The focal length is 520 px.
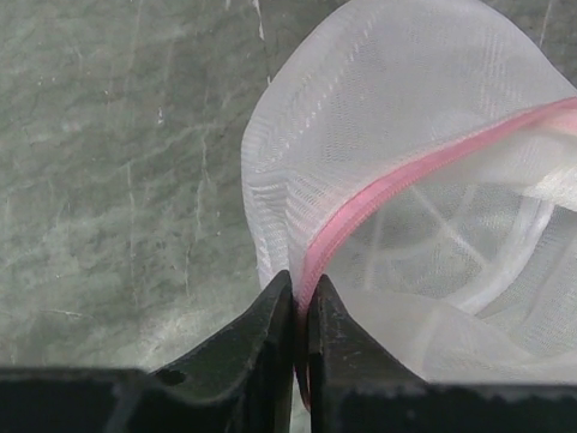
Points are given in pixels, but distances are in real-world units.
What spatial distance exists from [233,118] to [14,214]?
0.100 metres

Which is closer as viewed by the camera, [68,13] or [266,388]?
[266,388]

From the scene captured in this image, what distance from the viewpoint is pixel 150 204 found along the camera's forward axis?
233 millimetres

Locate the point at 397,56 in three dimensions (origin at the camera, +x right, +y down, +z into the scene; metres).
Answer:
(0.046, -0.067, 0.214)

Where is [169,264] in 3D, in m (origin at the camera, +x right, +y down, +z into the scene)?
(-0.053, 0.022, 0.239)

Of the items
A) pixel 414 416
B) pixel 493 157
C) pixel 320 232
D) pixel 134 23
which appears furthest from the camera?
pixel 134 23

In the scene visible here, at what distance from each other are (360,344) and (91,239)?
0.172 metres

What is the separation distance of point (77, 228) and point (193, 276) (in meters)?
0.054

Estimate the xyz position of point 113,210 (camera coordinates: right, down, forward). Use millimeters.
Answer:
(-76, -3, 230)

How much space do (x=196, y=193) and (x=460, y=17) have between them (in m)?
0.138

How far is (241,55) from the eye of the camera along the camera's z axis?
9.08 inches

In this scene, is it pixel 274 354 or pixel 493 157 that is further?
pixel 493 157

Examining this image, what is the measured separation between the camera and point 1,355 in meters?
0.231

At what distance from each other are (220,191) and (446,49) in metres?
0.117

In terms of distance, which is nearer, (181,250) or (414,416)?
(414,416)

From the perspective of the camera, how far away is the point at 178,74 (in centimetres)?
22.7

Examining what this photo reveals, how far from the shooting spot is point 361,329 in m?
0.097

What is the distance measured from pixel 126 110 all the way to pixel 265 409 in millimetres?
176

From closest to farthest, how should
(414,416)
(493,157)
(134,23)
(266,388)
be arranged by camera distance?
(414,416) → (266,388) → (493,157) → (134,23)

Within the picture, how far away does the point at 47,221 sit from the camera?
0.741 feet

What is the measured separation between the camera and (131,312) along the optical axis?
0.783 ft

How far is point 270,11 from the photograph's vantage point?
23.0cm

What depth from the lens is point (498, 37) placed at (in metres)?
0.216
